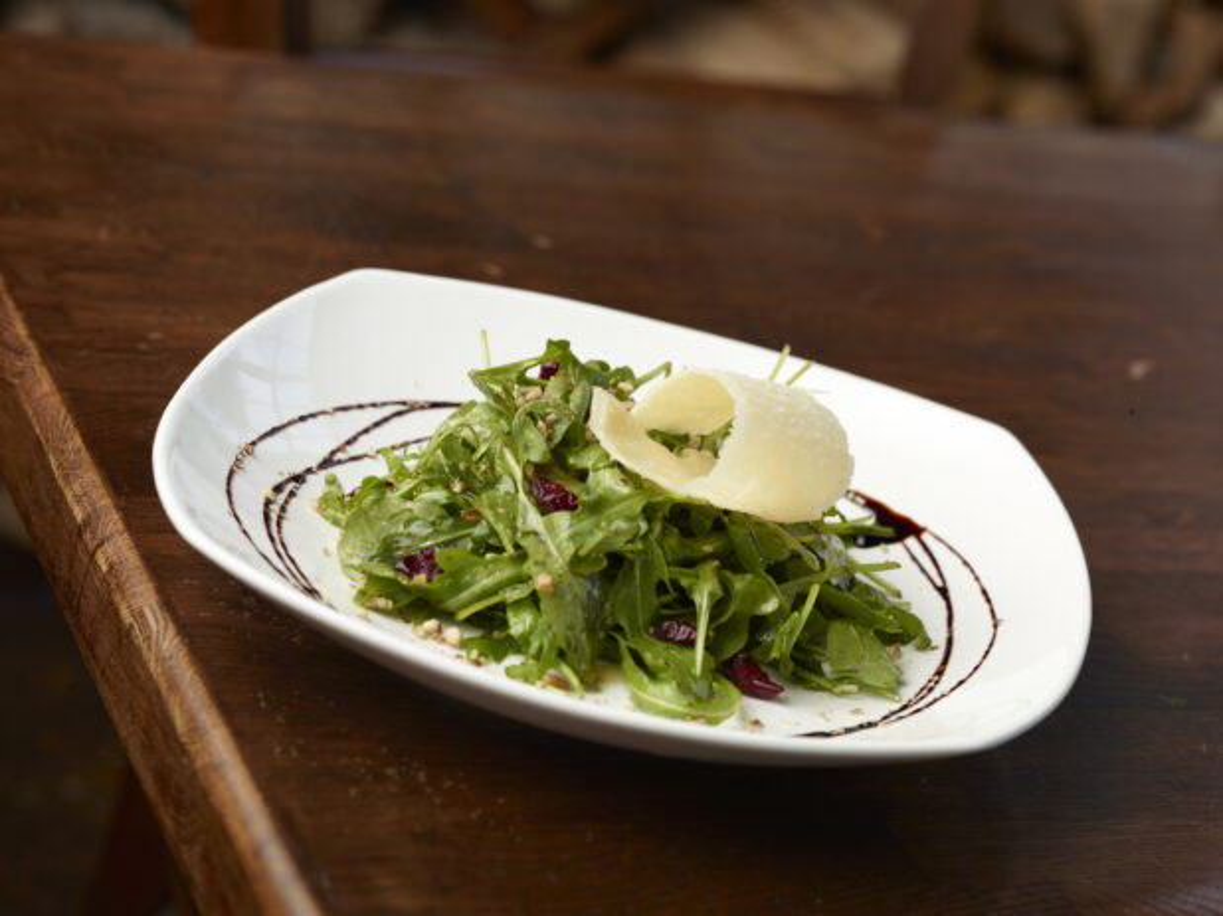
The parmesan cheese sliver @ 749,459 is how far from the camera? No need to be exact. About 22 in
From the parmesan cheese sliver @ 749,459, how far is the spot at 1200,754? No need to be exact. About 7 in
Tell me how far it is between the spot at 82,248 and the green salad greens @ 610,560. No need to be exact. About 13 in
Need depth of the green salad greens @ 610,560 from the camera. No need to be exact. About 22 in
